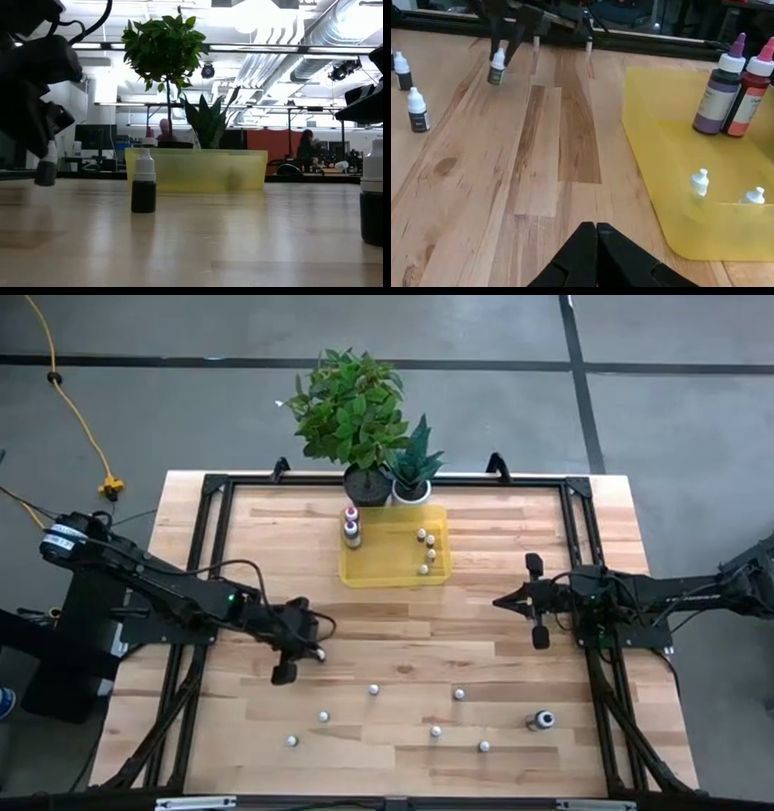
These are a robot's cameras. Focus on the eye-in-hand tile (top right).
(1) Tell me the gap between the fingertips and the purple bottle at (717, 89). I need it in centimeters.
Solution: 35.8 cm.
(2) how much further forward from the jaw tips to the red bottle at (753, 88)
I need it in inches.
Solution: 12.0 in ahead.
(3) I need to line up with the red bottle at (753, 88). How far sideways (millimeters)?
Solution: About 222 mm right, I think.
